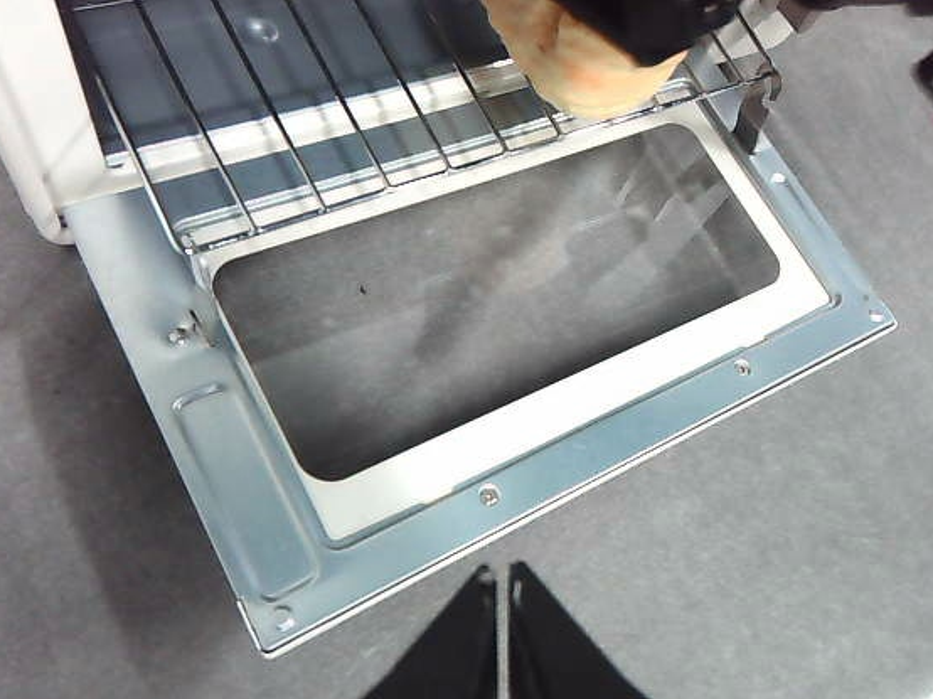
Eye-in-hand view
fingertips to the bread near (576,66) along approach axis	162 millimetres
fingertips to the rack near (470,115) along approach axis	228 millimetres
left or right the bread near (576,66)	Right
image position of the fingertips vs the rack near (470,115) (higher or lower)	Lower
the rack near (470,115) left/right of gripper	Left
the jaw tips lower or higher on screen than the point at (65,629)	Higher
